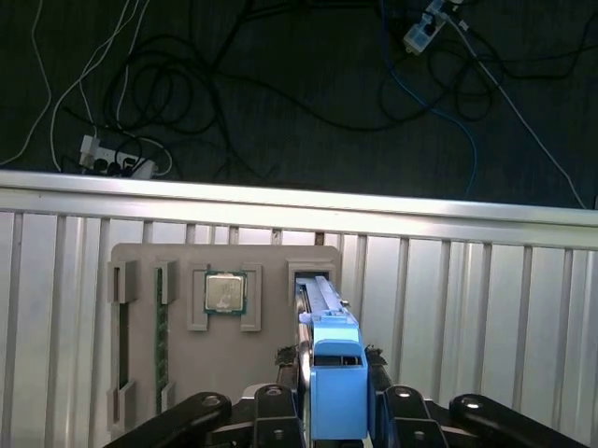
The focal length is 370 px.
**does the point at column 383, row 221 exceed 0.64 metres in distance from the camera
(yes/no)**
no

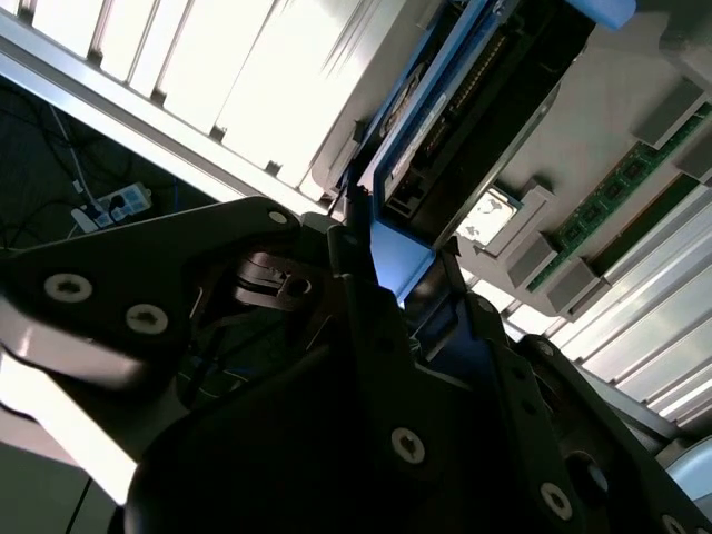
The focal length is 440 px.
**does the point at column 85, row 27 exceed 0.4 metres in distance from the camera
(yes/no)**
no

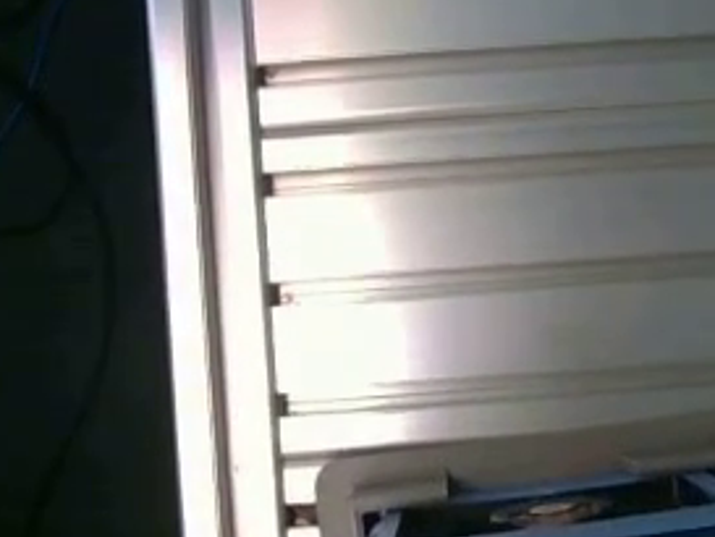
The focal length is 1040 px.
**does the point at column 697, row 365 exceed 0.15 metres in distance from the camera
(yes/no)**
yes

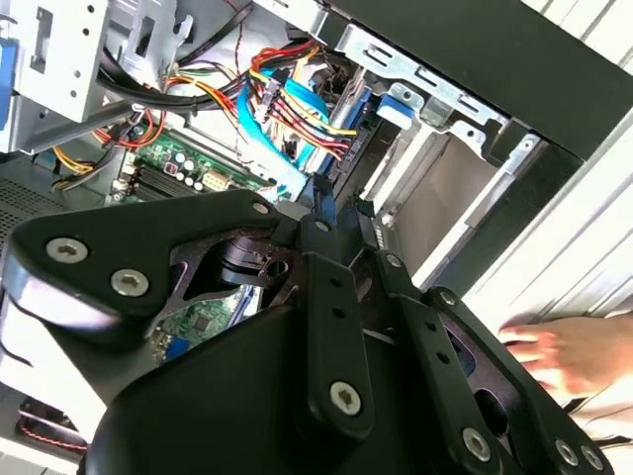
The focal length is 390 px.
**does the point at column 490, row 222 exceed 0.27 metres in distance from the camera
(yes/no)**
no

